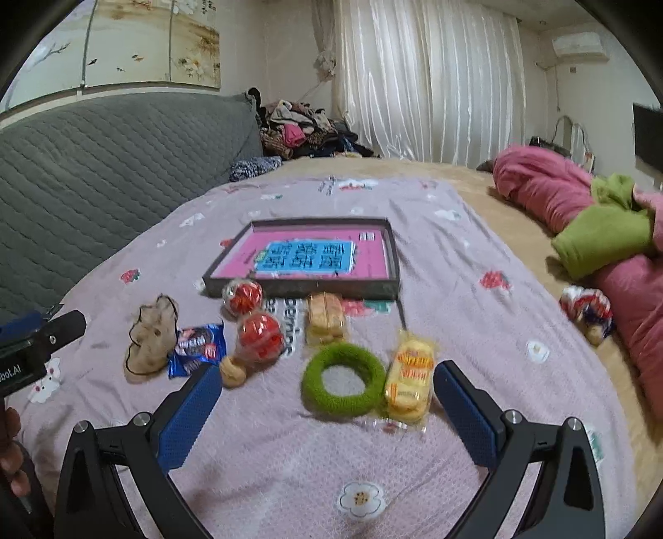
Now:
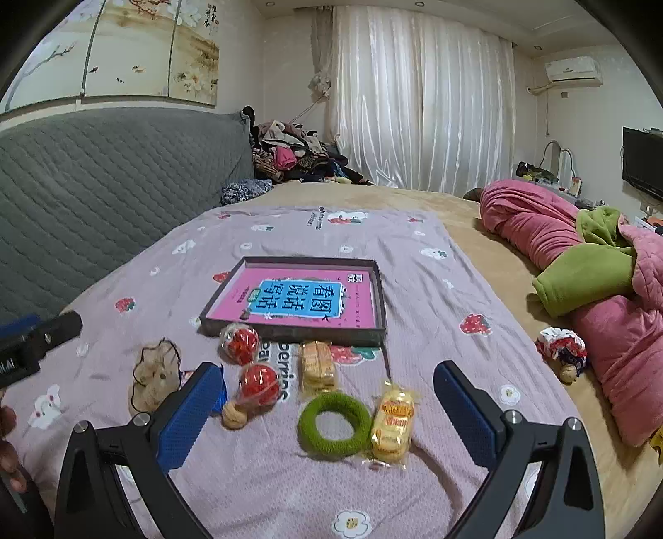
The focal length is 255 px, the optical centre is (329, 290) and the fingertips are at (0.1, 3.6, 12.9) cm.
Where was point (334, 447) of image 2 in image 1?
[342, 405]
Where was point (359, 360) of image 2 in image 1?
[371, 313]
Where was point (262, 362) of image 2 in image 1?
[263, 312]
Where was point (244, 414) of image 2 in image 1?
[243, 369]
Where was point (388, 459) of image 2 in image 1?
[405, 419]
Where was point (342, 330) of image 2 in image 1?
[353, 283]
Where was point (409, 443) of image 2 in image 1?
[429, 401]
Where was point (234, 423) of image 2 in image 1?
[231, 381]
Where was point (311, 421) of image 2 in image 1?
[316, 377]
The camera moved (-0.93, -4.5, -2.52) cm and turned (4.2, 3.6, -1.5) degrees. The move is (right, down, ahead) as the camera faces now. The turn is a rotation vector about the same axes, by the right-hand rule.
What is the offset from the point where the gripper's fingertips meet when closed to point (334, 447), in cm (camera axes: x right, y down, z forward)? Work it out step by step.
Same point in image 1: (342, 405)
Lens distortion: too large to triangulate
Depth by eye ~ 21.4 cm
Right of the camera ~ 0.5 cm
Down from the camera ~ 15.3 cm
From the fingertips = (right, down, depth) - fingertips = (0.5, 15.3, 21.4) - (0.1, 3.6, 12.9) = (0.4, 11.7, 8.5) cm
Between the fingers? no
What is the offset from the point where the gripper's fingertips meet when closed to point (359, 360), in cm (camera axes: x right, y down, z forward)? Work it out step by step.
Same point in image 1: (371, 313)
Lens distortion: too large to triangulate
Depth by eye ~ 35.4 cm
Right of the camera ~ 4.3 cm
Down from the camera ~ 10.1 cm
From the fingertips = (right, down, depth) - fingertips = (4.3, 10.1, 35.4) - (0.1, 3.6, 12.9) = (4.2, 6.5, 22.5) cm
Between the fingers? no
